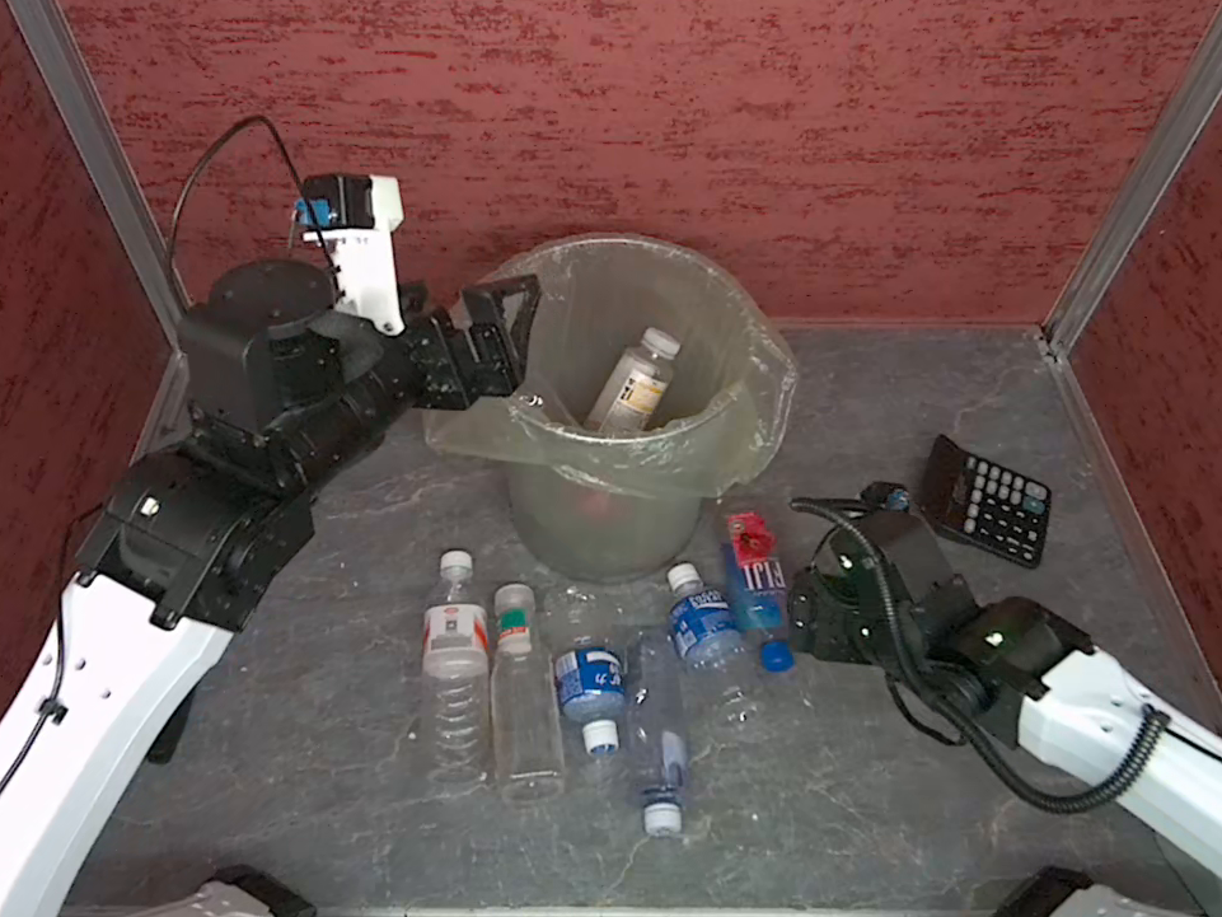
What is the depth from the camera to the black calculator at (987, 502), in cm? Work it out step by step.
True size ≈ 14.3 cm
Opposite edges: (926, 478), (1048, 527)
Apparent size = √((1048 - 926)² + (527 - 478)²) = 131 px
Focal length ≈ 920 px
Depth = focal length · true size / apparent size = 920 · 14.3 / 131 = 100.4 cm
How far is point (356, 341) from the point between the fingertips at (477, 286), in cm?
12.3
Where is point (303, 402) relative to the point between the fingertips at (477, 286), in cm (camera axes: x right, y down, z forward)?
-6.6, 8.1, -17.4
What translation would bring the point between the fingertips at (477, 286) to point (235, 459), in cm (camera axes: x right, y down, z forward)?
-10.2, 10.9, -16.6
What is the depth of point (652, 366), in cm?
96.6
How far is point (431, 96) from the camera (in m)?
1.001
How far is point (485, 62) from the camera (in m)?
0.969
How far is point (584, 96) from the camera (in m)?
1.000
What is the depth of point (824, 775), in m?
0.871
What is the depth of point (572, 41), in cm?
94.5
